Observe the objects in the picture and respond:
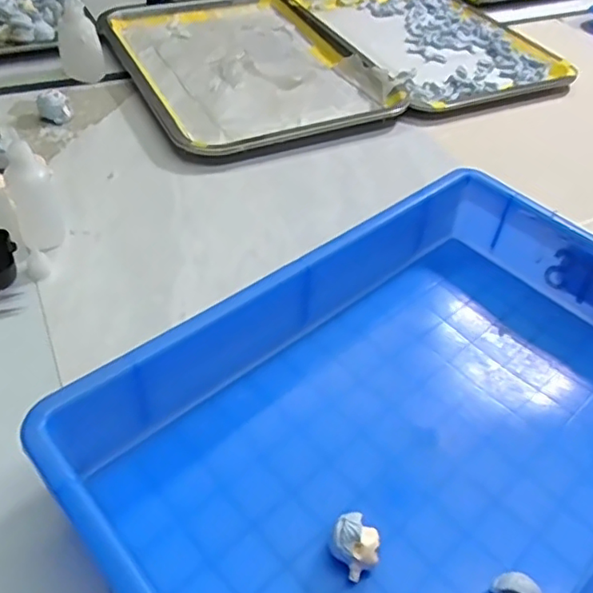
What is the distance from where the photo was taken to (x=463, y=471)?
352 millimetres

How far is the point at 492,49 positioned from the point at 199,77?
381 millimetres

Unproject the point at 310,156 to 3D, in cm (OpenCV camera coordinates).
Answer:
(1.3, -13.4, 56.2)

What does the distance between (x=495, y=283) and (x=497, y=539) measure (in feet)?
0.671

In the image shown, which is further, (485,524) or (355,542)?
(485,524)

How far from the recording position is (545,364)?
15.97 inches

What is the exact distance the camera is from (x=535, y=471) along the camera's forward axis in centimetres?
35.3

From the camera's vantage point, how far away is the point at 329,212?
51.5 cm

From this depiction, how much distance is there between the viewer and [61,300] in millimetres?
430

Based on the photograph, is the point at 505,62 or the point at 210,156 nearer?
the point at 210,156

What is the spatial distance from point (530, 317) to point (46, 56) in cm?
57.8

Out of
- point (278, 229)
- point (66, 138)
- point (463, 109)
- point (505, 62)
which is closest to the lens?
point (278, 229)

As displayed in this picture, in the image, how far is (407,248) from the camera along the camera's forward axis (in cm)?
45.2

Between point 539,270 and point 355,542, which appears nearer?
point 355,542

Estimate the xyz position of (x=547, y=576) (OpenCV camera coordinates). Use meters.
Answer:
(0.129, 0.144, 0.311)

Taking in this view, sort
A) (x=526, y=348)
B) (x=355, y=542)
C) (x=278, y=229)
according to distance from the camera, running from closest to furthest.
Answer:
(x=355, y=542) < (x=526, y=348) < (x=278, y=229)

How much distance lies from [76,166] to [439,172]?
0.350 metres

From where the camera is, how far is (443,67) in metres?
0.725

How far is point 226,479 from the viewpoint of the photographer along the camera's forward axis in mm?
338

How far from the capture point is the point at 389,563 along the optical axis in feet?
1.023

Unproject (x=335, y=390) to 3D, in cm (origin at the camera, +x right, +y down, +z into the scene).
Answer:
(2.5, 6.0, 38.4)

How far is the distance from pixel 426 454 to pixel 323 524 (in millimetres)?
76

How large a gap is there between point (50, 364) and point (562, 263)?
1.185ft
